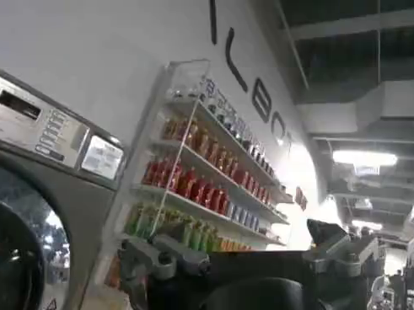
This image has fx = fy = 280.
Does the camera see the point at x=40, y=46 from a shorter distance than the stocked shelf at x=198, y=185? yes
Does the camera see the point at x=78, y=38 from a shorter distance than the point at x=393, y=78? yes
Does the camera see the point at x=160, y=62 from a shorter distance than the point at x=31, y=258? no
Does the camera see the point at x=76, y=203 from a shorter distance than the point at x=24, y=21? yes
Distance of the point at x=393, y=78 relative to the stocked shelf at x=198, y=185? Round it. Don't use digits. two hundred thirty-six centimetres
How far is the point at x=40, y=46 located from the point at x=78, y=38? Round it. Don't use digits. nineteen centimetres
